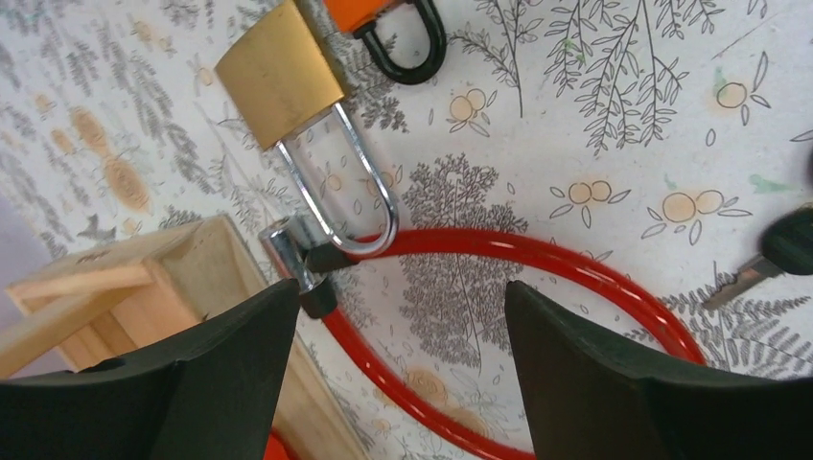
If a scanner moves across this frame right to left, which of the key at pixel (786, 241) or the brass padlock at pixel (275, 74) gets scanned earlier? the key
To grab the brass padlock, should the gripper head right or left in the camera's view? left
